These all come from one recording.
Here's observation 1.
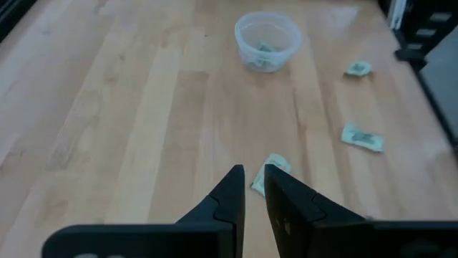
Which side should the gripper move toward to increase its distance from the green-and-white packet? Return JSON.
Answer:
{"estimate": "left"}
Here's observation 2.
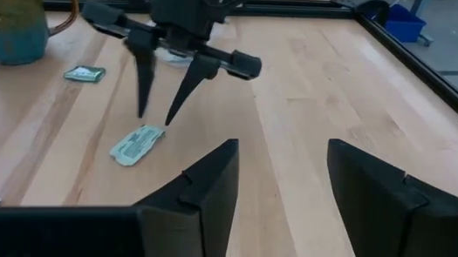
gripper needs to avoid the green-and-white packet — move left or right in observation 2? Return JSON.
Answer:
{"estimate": "right"}
